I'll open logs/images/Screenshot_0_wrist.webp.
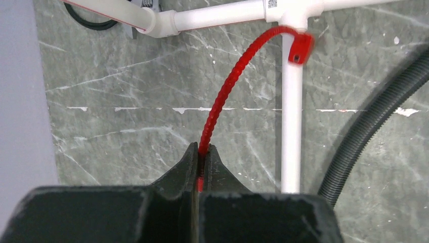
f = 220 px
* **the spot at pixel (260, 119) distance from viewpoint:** 13 in
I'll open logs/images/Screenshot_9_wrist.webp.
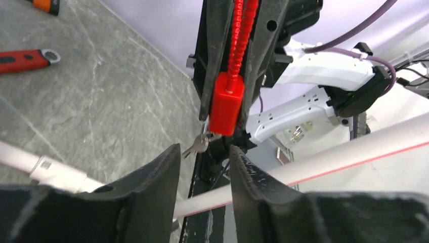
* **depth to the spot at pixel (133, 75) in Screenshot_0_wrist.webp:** 14 in
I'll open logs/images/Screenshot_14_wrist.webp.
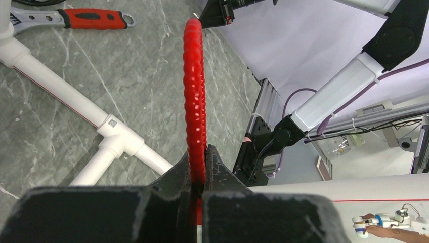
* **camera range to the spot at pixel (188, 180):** 3 in
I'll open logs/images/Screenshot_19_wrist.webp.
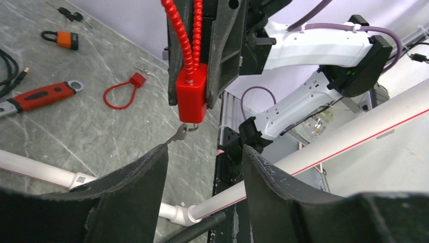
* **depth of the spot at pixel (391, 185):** 61 in
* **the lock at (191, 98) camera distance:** 6 in
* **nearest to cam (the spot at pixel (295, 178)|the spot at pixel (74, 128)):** the spot at pixel (295, 178)
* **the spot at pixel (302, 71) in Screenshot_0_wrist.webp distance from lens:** 11 in
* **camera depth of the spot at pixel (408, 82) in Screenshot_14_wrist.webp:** 25 in
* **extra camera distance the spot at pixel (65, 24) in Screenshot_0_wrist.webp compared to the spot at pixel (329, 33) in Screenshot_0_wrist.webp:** 4 in
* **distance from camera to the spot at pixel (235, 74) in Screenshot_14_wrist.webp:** 26 in
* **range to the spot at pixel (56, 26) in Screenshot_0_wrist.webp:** 15 in
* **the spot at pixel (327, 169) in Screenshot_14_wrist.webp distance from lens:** 38 in
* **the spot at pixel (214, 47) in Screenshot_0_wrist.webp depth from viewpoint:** 13 in
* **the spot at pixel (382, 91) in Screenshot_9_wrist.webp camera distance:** 15 in
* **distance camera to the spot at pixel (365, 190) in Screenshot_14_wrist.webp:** 9 in
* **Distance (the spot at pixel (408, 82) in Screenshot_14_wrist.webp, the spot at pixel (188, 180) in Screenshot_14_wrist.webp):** 32 in
